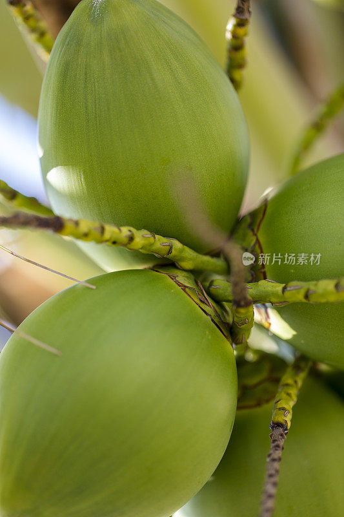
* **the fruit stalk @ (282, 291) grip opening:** 0.016 meters
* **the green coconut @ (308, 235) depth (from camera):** 0.671 meters
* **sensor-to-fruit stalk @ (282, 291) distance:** 0.628 meters
